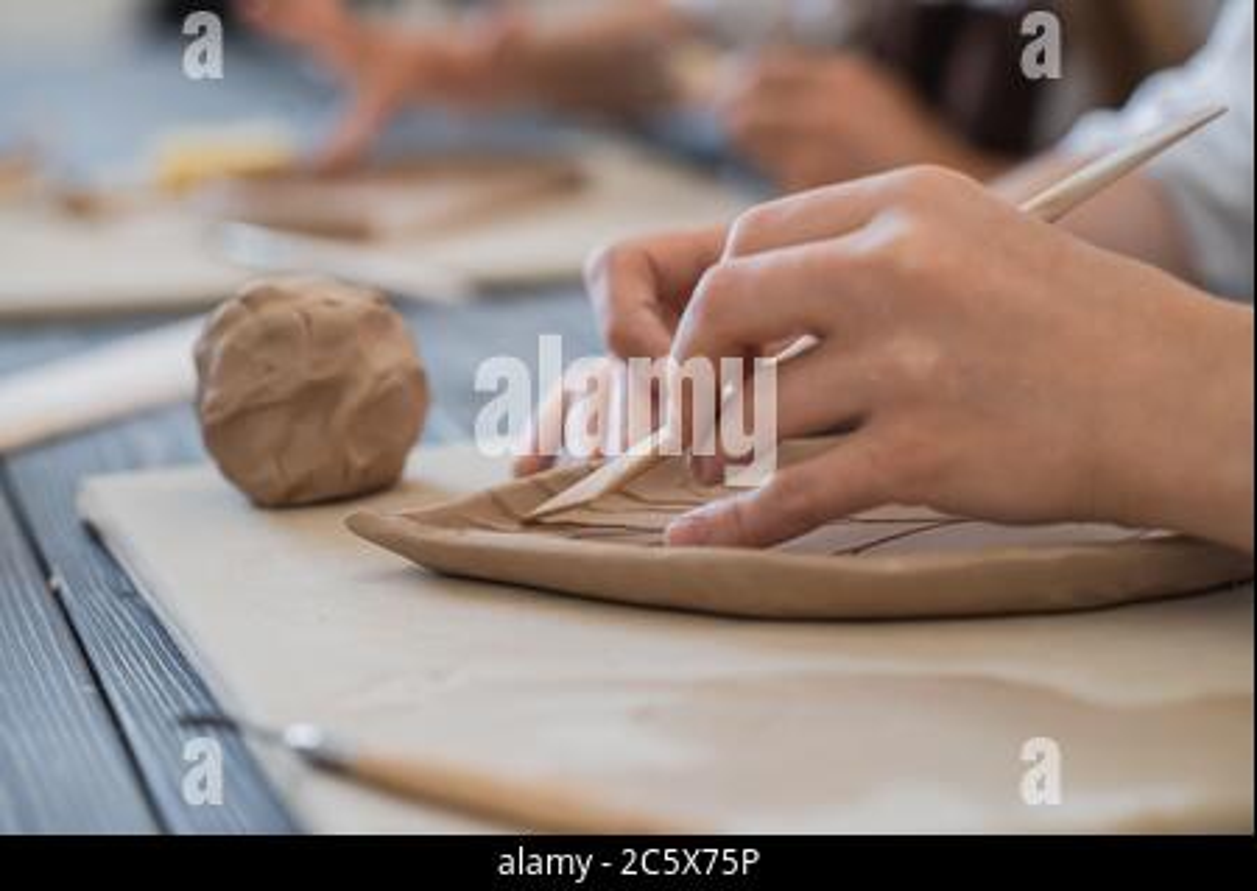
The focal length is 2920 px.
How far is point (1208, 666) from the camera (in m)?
0.66
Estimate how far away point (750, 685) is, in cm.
65.7
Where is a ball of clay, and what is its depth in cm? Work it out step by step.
Pixel: (308, 392)
Opposite edges: (216, 314), (400, 473)
Span in the image = sqrt((400 - 216)**2 + (473 - 314)**2) = 243 px
Physical span ~ 6.5 cm
Depth = focal length * physical span / span in the image = 2920 * 6.5 / 243 = 78.1 cm
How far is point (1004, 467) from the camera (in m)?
0.67
